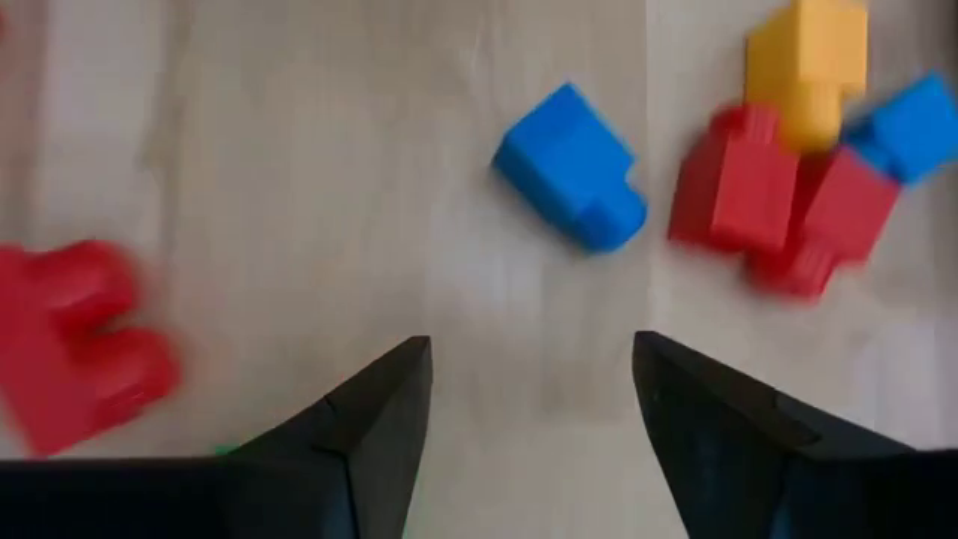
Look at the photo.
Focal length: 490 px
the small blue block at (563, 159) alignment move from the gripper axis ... right 0.018 metres, up 0.033 metres
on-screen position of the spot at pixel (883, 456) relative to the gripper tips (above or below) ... below
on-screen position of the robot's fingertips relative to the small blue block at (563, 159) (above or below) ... below
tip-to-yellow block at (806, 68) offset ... right 0.116 metres, up 0.065 metres, forward 0.109 metres
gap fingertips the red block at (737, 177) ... 0.123 metres
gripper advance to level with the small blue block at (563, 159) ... 0.079 metres
